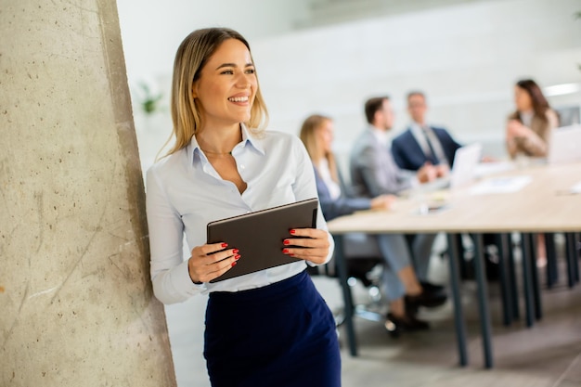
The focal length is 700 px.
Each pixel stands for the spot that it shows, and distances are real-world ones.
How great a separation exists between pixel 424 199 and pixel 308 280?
250 centimetres

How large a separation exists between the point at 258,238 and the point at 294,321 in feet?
0.97

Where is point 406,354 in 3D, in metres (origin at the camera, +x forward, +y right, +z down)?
(3.95, 0.66, 0.91)

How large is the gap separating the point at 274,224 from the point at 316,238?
0.14 meters

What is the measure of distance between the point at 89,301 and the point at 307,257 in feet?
1.93

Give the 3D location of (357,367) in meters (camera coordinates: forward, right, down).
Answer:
(3.86, 0.37, 0.96)

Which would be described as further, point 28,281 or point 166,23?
point 166,23

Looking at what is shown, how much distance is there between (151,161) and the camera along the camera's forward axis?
209 centimetres

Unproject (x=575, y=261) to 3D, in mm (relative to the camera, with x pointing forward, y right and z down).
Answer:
(4941, 2028, 482)

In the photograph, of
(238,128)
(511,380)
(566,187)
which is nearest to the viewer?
(238,128)

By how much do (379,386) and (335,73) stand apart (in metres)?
5.40

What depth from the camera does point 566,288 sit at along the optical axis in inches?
190

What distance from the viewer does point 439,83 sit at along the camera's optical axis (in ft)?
25.6

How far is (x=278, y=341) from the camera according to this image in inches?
73.8

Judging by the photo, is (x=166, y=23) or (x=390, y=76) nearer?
(x=166, y=23)

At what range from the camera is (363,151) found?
4746 millimetres

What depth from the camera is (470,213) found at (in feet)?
12.1

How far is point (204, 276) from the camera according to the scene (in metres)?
1.73

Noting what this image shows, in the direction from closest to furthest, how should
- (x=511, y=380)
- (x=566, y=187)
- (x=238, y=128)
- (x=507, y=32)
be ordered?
(x=238, y=128) < (x=511, y=380) < (x=566, y=187) < (x=507, y=32)

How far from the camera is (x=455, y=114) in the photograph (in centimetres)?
767

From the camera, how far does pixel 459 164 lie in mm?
4551

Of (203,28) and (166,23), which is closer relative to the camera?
(203,28)

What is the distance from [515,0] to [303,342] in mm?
6399
